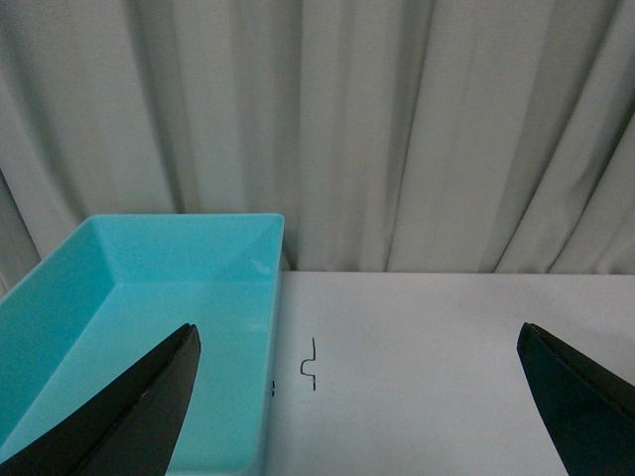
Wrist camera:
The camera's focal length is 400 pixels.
- Guess how far the point at (212, 388) is from the lens. (in centimeters) Just the number.
= 39.0
- The point at (421, 344) vs the point at (21, 258): is the first one farther from the camera?
= No.
- How far is the open turquoise bin at (130, 317) from me, looking through this camera in centimeters? Just the number.
= 47.4
- Depth of the small dark squiggle at (315, 347) from the viewer in centimeters? Just the number.
= 44.5
- what depth is the point at (604, 116) at
(in centimeters) Just the number.
= 42.5
